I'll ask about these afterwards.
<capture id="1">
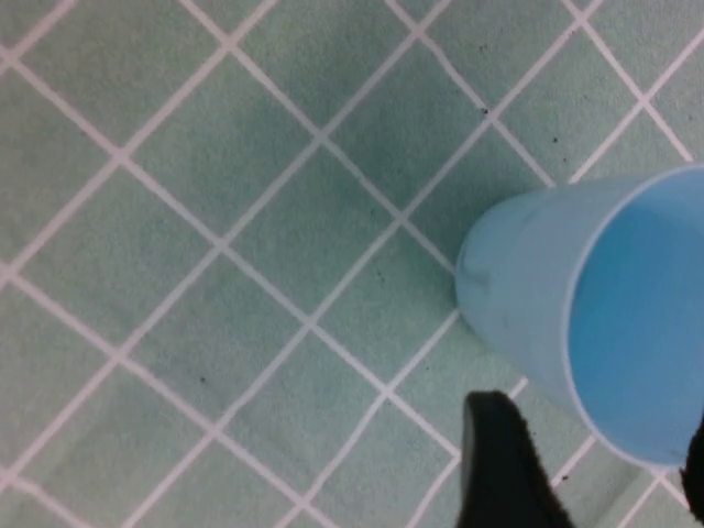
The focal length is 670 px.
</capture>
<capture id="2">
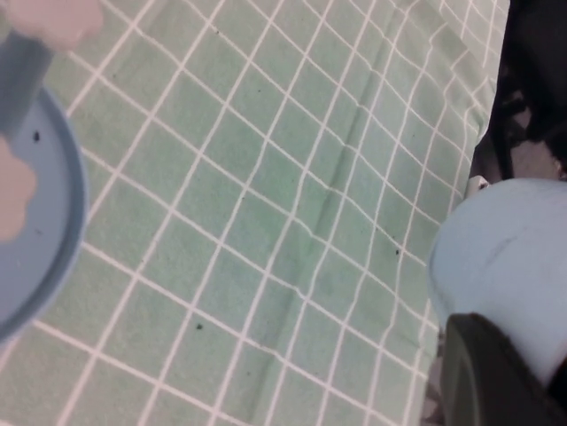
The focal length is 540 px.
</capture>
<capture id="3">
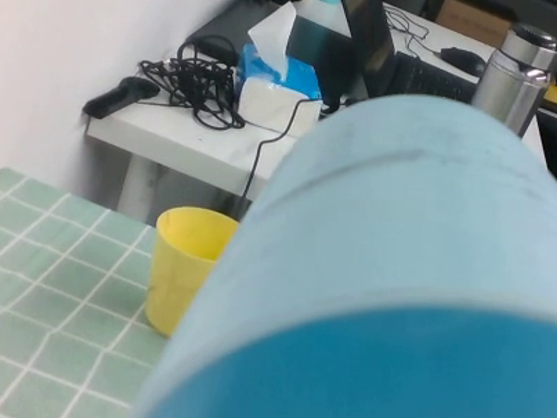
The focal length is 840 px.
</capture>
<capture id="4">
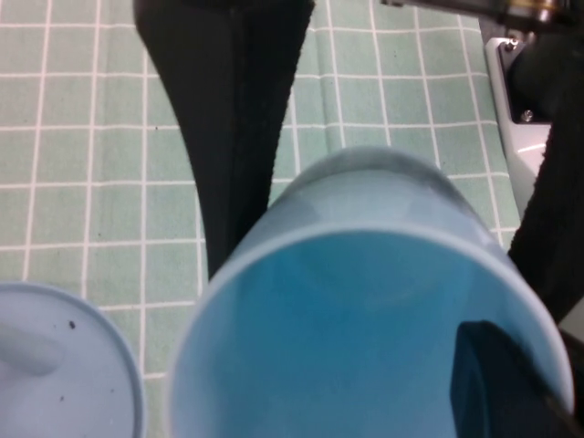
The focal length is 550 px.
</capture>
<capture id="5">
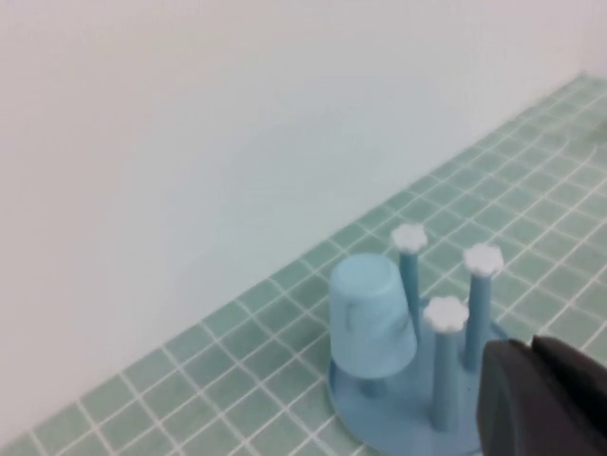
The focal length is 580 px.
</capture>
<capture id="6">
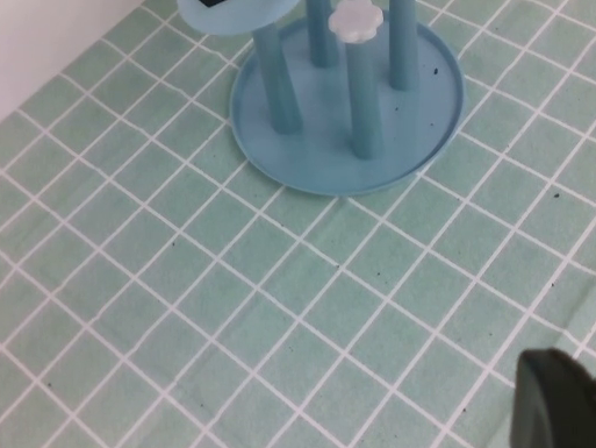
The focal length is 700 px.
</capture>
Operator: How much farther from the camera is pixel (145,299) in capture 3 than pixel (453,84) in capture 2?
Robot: 11.6cm.
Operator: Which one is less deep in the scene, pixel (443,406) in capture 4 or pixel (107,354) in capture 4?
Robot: Pixel (443,406) in capture 4.
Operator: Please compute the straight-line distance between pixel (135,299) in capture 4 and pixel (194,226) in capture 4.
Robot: ~6.7cm.
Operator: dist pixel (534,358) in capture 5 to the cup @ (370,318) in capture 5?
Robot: ~36.2cm.
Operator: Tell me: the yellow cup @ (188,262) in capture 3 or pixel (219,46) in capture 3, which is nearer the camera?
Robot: The yellow cup @ (188,262) in capture 3.
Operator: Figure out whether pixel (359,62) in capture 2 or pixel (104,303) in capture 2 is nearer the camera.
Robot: Pixel (104,303) in capture 2.
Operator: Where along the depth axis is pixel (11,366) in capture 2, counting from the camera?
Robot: ~26.3cm.
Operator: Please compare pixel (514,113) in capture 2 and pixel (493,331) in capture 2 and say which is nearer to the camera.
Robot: Pixel (493,331) in capture 2.
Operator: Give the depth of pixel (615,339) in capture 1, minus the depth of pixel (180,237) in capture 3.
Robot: -44.4cm.
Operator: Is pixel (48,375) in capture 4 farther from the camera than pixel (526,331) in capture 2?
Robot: Yes.
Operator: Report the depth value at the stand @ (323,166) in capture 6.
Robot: ~53.3cm.
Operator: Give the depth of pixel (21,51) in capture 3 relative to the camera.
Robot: ~75.5cm.
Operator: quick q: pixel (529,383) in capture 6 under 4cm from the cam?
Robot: No.
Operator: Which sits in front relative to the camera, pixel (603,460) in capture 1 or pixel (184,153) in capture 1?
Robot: Pixel (184,153) in capture 1.
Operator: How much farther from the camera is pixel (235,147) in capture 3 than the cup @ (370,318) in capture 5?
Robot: 58.4cm.
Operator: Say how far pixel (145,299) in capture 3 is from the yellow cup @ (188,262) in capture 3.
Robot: ~9.9cm.
